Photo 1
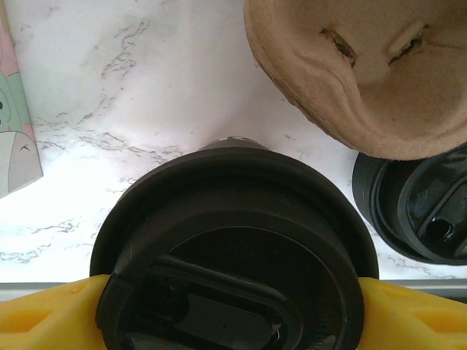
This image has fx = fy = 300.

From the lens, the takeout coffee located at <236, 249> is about 72 millimetres away.
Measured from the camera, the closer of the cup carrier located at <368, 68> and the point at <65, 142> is the cup carrier located at <368, 68>.
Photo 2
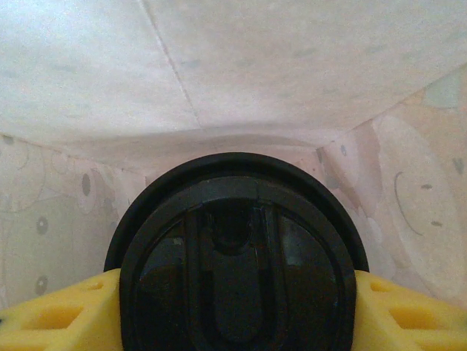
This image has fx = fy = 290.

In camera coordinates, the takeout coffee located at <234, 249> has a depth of 83 millimetres.
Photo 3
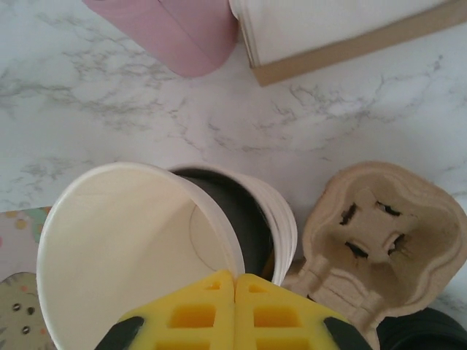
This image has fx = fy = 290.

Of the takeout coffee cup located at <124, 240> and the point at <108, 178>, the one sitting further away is the takeout coffee cup located at <124, 240>.
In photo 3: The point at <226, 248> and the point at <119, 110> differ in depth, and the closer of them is the point at <226, 248>.
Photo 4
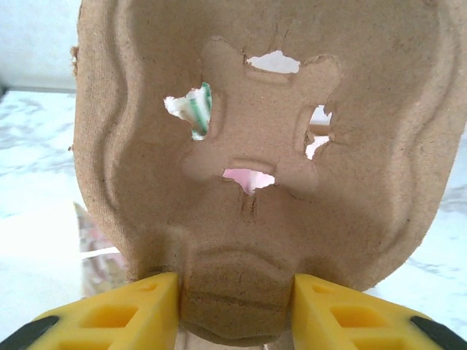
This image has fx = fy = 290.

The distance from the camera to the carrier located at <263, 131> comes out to 98 millimetres.
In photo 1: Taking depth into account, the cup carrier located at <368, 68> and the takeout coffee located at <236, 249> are 115 millimetres apart.
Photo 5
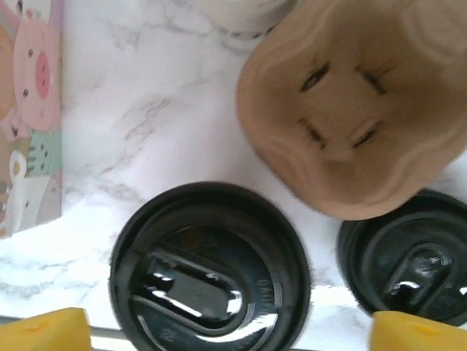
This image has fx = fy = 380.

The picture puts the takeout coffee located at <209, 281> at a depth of 149 millimetres.
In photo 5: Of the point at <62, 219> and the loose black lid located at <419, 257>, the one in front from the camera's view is the loose black lid located at <419, 257>.
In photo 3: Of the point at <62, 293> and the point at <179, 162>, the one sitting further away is the point at <179, 162>.
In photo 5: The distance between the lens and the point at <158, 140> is 272 millimetres.
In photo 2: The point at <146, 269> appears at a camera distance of 80 millimetres.
